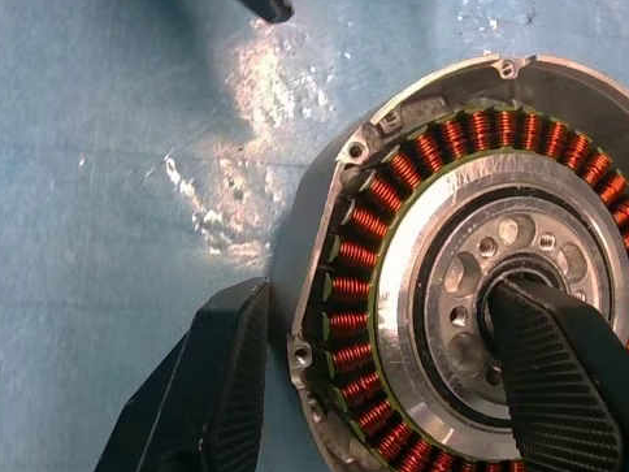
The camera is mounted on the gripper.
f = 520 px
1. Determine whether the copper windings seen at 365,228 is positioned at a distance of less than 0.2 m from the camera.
yes
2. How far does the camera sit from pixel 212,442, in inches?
roughly 2.4 in
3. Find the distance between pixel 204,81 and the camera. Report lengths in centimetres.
roughly 12.8 cm
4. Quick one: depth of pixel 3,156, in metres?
roughly 0.115 m
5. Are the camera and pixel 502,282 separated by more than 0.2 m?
no
